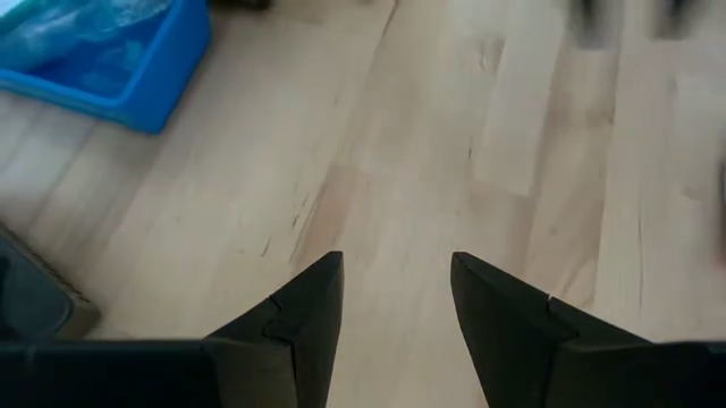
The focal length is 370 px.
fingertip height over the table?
approximately 117 mm

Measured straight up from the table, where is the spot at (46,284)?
approximately 50 mm

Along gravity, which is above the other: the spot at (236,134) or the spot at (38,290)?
the spot at (38,290)

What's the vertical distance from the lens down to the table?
approximately 227 mm

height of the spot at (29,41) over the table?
approximately 27 mm

